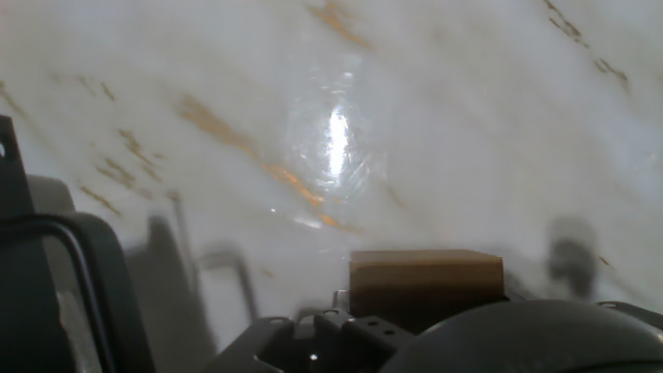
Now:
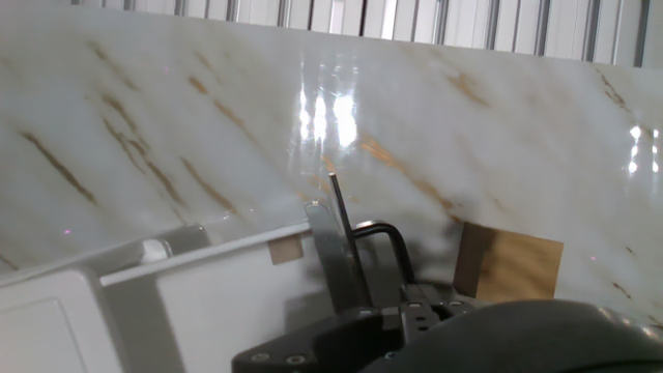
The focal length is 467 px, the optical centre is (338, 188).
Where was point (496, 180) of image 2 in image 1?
[389, 159]
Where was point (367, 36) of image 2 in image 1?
out of view
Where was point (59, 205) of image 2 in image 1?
out of view
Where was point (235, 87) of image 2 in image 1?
out of view
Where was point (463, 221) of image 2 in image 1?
[341, 223]
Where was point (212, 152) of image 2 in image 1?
out of view
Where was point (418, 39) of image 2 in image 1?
out of view
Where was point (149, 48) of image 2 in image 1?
out of view
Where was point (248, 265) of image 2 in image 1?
out of view
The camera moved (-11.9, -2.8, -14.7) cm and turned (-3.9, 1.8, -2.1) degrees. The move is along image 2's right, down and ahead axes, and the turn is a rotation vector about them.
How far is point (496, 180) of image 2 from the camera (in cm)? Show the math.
Match in image 1: (389, 159)
Lens distortion: small
With the camera's turn undone = (389, 159) rotated by (3.9, -1.8, 2.1) degrees = (376, 129)
Shift in x = 376 − 496 = -120 px
Pixels from centre = 376 − 338 = 38 px
Depth = (focal length × move right − pixels from centre × move ahead) ÷ shift = (467 × (-11.9) − 38 × (-14.7)) ÷ (-120) = (-5557.3 − (-558.6)) ÷ (-120) = -4998.7 ÷ (-120) = 41.7 cm
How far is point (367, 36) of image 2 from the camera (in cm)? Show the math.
Match in image 1: out of view, so can't triangulate
Depth by eye ≈ 41.6 cm
